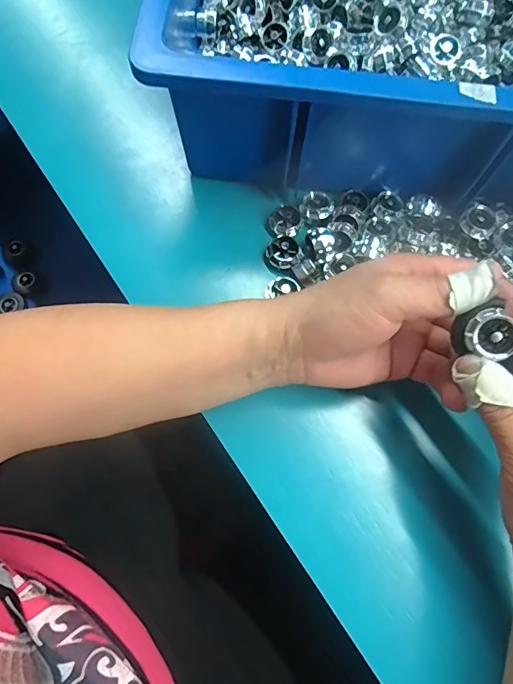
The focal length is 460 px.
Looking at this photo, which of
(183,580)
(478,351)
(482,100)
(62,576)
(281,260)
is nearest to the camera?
(478,351)

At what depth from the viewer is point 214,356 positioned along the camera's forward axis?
0.26 m

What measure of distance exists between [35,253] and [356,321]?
1.765ft

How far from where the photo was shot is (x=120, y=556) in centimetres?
41.9

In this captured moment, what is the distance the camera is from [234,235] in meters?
0.42

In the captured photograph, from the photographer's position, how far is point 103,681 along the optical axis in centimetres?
25.8

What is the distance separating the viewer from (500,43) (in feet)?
1.15

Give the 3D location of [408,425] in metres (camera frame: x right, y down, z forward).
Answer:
(0.102, 0.056, 0.309)

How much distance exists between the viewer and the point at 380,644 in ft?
0.84

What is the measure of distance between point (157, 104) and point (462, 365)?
32.1 cm

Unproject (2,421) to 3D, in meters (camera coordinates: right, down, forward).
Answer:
(-0.135, 0.042, 0.244)

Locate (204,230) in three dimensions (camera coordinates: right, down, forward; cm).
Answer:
(-4.6, -9.9, 40.6)

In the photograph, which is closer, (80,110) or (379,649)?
(379,649)

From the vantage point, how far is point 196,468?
45.2cm

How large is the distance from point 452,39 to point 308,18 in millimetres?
110

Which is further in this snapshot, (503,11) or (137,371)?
(503,11)

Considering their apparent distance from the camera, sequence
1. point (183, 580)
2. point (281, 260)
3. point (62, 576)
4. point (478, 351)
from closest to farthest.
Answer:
point (478, 351), point (281, 260), point (62, 576), point (183, 580)

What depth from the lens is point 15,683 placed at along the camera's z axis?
0.21 metres

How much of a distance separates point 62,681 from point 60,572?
129mm

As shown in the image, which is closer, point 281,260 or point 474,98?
point 474,98

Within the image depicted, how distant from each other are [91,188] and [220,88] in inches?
5.87

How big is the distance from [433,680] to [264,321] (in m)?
0.22

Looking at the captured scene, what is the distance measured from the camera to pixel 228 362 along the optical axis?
0.26 m
